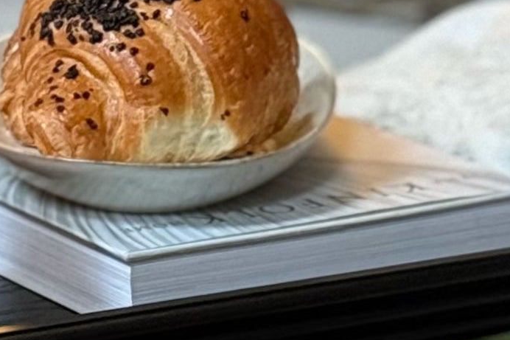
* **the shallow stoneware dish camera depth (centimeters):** 101.6
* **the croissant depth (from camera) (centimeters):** 101.6
